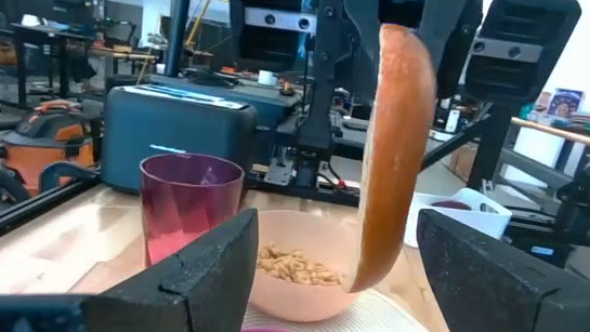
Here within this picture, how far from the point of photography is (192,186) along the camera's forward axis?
0.279 meters

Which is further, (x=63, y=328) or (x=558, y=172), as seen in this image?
(x=558, y=172)

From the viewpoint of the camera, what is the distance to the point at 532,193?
2.977m

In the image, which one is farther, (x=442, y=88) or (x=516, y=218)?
(x=516, y=218)

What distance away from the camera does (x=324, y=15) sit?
0.606 feet

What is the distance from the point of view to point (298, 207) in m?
0.694

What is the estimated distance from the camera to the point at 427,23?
0.169 metres

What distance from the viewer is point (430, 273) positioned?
3.82 inches

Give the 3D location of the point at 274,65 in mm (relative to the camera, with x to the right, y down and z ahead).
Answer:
(-13, -64, 224)

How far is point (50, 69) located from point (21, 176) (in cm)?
281.3

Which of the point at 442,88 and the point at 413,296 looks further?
the point at 413,296

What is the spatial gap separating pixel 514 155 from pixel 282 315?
3181 mm

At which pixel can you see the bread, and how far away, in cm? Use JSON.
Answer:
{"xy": [397, 149], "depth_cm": 10.0}

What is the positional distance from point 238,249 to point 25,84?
194.49 inches

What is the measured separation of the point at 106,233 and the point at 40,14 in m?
4.713

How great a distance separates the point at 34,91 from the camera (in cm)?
414.7

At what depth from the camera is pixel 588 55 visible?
120.54 inches

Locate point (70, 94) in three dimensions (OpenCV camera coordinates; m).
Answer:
(-2.690, -0.860, 4.273)
